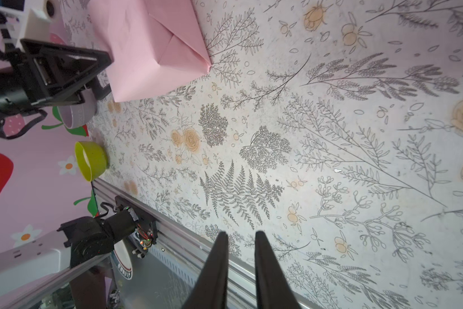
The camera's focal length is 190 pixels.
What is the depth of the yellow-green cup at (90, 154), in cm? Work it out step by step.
Physical span ≈ 10.0 cm
Edge pixels: (85, 141), (99, 176)
Span in pixels = √((99 - 85)² + (176 - 141)²) = 38 px
Depth = focal length · physical span / span in pixels = 190 · 10.0 / 38 = 50.0 cm
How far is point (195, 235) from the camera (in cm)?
37.8
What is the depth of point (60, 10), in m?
0.56
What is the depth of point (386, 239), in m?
0.19
